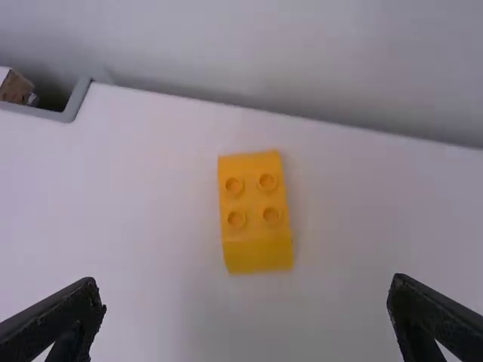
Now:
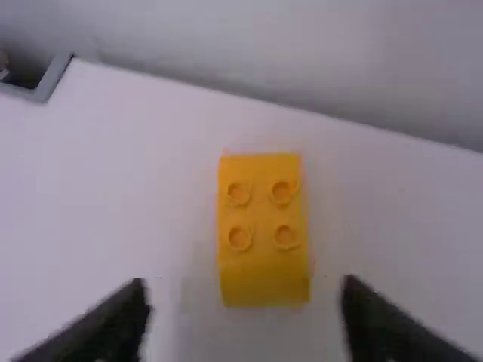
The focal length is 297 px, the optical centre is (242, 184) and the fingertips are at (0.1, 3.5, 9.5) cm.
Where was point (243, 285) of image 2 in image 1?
[241, 255]
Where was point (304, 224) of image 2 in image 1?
[287, 206]
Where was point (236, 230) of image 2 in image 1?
[233, 214]
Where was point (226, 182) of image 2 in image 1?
[224, 178]
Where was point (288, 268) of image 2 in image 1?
[275, 239]
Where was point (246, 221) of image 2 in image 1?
[241, 206]
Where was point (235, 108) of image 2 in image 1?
[229, 117]
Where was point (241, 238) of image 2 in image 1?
[238, 220]
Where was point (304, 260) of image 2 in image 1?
[288, 233]
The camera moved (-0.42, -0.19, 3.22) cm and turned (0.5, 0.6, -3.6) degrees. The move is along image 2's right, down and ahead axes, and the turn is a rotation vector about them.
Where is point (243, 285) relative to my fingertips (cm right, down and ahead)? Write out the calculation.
In image 1: (241, 255)
Lens distortion: small
Corrected for the turn = (241, 255) rotated by (-0.5, -0.6, 3.6) degrees = (233, 257)
Parallax in y = 257 - 285 = -28 px
Pixels from centre = 257 - 184 = 73 px
Depth = (focal length * move down - pixels from centre * move ahead) / parallax = (297 * (-0.19) - 73 * 3.22) / (-28) = (-56.43 - 235.06) / (-28) = -291.49 / (-28) = 10.4 cm
Right of the camera = (x - centre x) * depth / focal length = (243 - 242) * 10.4 / 297 = 0.0 cm
Down from the camera = (y - centre y) * depth / focal length = (285 - 184) * 10.4 / 297 = 3.5 cm
Offset = (right, down, depth) - fingertips = (0.0, 3.5, 10.4) - (0.1, 3.5, 9.5) = (-0.1, 0.0, 0.9) cm
Is that point where the fingertips would close? maybe
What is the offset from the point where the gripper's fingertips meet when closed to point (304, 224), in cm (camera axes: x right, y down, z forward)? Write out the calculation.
In image 1: (287, 206)
Lens distortion: small
Corrected for the turn = (287, 206) rotated by (-0.5, -0.6, 3.6) degrees = (282, 211)
Parallax in x = 282 - 304 = -22 px
Pixels from centre = 282 - 242 = 40 px
Depth = (focal length * move right - pixels from centre * move ahead) / parallax = (297 * (-0.42) - 40 * 3.22) / (-22) = (-124.74 - 128.8) / (-22) = -253.54 / (-22) = 11.5 cm
Right of the camera = (x - centre x) * depth / focal length = (304 - 242) * 11.5 / 297 = 2.4 cm
Down from the camera = (y - centre y) * depth / focal length = (224 - 184) * 11.5 / 297 = 1.5 cm
Offset = (right, down, depth) - fingertips = (2.4, 1.5, 11.5) - (0.1, 3.5, 9.5) = (2.3, -2.0, 2.0) cm
Is that point where the fingertips would close? no
